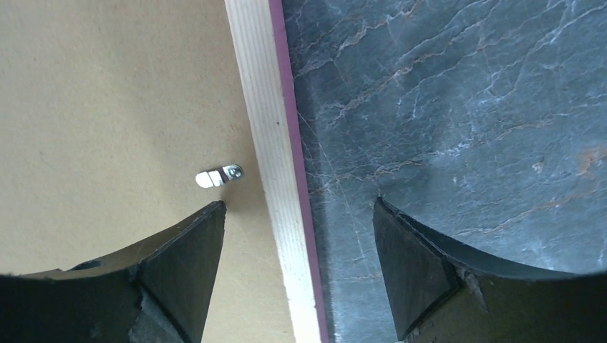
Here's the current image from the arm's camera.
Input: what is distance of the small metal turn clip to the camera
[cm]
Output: Close to 15.5 cm.
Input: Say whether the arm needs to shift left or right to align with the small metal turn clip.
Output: That's left.
